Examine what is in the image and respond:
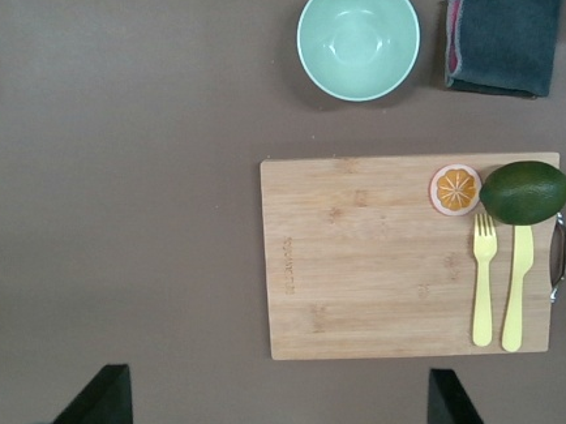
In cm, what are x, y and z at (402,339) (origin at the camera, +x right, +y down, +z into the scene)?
(14.1, 15.0, 59.0)

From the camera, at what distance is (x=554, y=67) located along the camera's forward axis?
0.520 metres

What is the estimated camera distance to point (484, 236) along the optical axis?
1.786 ft

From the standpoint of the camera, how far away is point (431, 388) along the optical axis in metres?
0.140

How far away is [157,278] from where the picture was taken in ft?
2.000

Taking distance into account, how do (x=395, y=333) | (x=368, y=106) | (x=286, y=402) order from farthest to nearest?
(x=286, y=402), (x=395, y=333), (x=368, y=106)

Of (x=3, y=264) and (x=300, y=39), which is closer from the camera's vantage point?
(x=300, y=39)

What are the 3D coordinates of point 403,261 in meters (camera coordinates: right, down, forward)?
(0.137, 0.056, 0.567)

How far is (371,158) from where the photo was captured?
546 millimetres

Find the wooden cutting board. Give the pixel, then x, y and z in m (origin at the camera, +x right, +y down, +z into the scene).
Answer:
[380,261], at (0.111, 0.056, 0.569)

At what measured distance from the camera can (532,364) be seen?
0.593 metres

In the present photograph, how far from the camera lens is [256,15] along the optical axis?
1.757 feet

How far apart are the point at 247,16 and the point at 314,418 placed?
481 mm

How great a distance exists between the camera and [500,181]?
1.628 ft

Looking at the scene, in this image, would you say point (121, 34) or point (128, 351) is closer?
point (121, 34)

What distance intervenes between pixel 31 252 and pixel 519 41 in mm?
597

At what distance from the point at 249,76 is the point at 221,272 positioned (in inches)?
8.93

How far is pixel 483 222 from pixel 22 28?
1.795 ft
